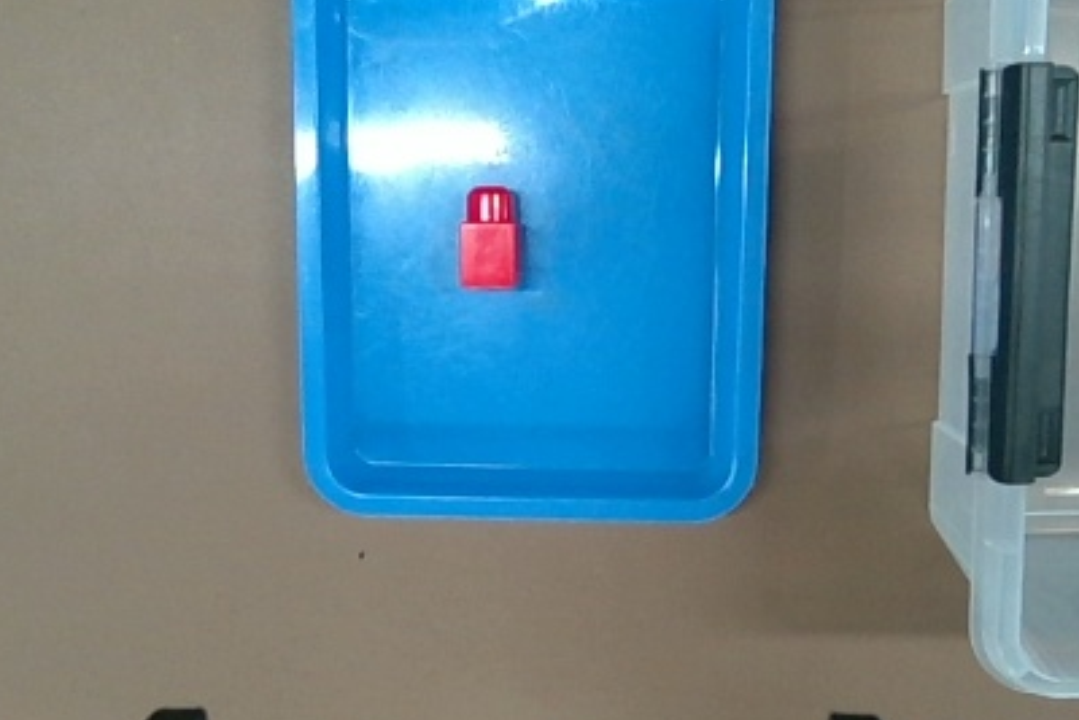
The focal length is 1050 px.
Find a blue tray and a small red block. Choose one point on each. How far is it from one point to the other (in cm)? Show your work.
Blue tray: pixel (521, 489), depth ≈ 62.8 cm
Small red block: pixel (489, 244), depth ≈ 58.9 cm
Gap in the image plane ≈ 14.3 cm
Depth gap = 62.8 − 58.9 = 3.9 cm
Distance = √(gap in the image plane² + depth gap²) = √(14.3² + 3.9²) = 14.8 cm
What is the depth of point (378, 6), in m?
0.600
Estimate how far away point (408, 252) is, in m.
0.622
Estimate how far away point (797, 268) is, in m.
0.619
